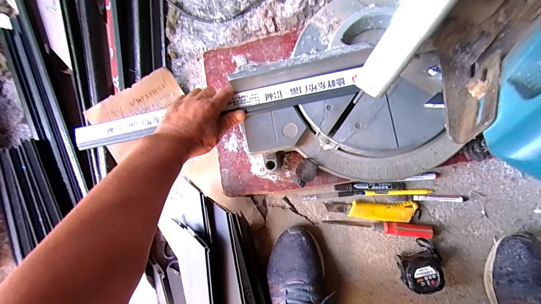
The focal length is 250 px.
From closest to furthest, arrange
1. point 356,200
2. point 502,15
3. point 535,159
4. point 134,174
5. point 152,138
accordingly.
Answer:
point 535,159 < point 502,15 < point 134,174 < point 152,138 < point 356,200

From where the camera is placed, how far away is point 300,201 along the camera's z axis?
521 millimetres

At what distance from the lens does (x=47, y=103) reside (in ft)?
1.832

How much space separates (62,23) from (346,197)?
726 millimetres

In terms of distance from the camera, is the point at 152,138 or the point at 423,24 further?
the point at 152,138

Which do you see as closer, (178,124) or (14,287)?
(14,287)

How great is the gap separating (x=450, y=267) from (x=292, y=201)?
0.325m

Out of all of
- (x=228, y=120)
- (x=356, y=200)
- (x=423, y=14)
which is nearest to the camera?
(x=423, y=14)

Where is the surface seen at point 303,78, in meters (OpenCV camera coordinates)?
(0.054, -0.122, 0.420)

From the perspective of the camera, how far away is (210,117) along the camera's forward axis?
38.6 cm

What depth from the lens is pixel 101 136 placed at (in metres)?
0.449

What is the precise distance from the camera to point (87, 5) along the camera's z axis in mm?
561

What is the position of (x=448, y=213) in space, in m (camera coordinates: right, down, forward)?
(0.345, 0.118, 0.491)

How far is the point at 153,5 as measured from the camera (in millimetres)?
562

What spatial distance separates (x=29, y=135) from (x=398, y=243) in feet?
2.664

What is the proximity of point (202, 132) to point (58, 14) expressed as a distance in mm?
503

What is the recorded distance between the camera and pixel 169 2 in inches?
22.18

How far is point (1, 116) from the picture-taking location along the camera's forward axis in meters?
0.570

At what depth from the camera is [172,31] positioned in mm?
565

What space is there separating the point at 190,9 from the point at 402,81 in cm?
47.1

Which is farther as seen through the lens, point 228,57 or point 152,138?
point 228,57

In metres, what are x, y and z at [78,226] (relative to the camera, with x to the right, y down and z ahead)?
(-0.169, 0.066, 0.224)

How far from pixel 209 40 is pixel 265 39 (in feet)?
0.413
